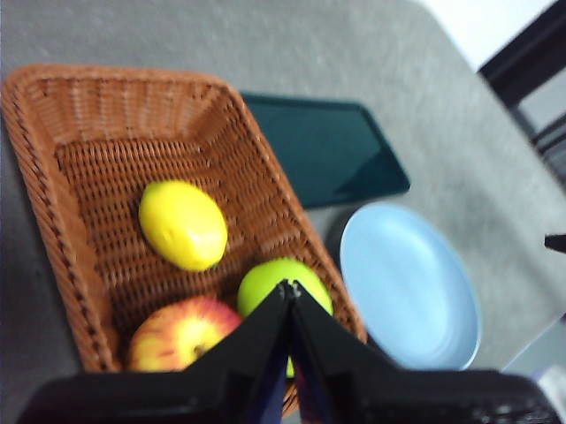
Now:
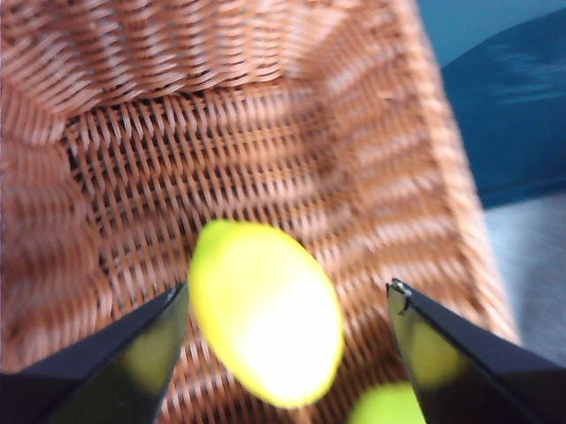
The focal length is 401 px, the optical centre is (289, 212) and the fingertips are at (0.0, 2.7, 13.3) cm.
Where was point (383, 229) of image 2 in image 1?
[245, 205]
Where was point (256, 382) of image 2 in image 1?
[185, 244]
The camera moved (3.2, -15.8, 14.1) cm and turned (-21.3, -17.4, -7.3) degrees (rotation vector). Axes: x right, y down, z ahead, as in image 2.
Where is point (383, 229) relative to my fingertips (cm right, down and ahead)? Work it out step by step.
Match in image 1: (245, 205)
Lens distortion: small
Corrected for the turn = (245, 205) rotated by (21.3, 17.4, 7.3) degrees = (382, 47)
Parallax in y = 47 − 229 = -182 px
Pixels from centre = 47 − 212 = -165 px
Depth = (focal length × move down − pixels from centre × move ahead) / parallax = (401 × (-15.8) − (-165) × 14.1) / (-182) = (-6335.8 − (-2326.5)) / (-182) = -4009.3 / (-182) = 22.0 cm
Right of the camera = (x − centre x) × depth / focal length = (383 − 289) × 22.0 / 401 = 5.2 cm
Down from the camera = (y − centre y) × depth / focal length = (229 − 212) × 22.0 / 401 = 0.9 cm
Offset = (right, down, depth) − fingertips = (5.2, 0.9, 22.0) − (0.0, 2.7, 13.3) = (5.2, -1.8, 8.7) cm
Between the fingers? no
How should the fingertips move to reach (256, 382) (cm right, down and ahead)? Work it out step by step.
Match in image 1: (185, 244)
Lens distortion: small
Corrected for the turn = (185, 244) rotated by (21.3, 17.4, 7.3) degrees = (315, 86)
Parallax in y = 86 − 382 = -296 px
Pixels from centre = 86 − 212 = -126 px
Depth = (focal length × move down − pixels from centre × move ahead) / parallax = (401 × (-15.8) − (-126) × 14.1) / (-296) = (-6335.8 − (-1776.6)) / (-296) = -4559.2 / (-296) = 15.4 cm
Right of the camera = (x − centre x) × depth / focal length = (256 − 289) × 15.4 / 401 = -1.3 cm
Down from the camera = (y − centre y) × depth / focal length = (382 − 212) × 15.4 / 401 = 6.5 cm
Offset = (right, down, depth) − fingertips = (-1.3, 6.5, 15.4) − (0.0, 2.7, 13.3) = (-1.3, 3.8, 2.1) cm
Between the fingers? no
